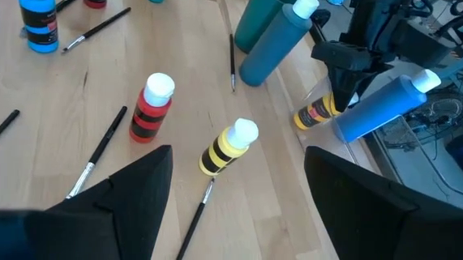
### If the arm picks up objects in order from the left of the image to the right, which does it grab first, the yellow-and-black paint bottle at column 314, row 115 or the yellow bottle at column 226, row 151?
the yellow bottle

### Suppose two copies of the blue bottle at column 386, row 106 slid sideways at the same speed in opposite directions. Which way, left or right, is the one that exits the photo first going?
right

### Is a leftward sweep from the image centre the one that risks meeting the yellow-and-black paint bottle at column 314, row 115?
no

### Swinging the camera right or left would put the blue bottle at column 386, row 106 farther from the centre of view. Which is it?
left

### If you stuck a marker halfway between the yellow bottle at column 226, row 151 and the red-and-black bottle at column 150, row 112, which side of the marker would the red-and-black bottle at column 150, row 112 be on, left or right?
left

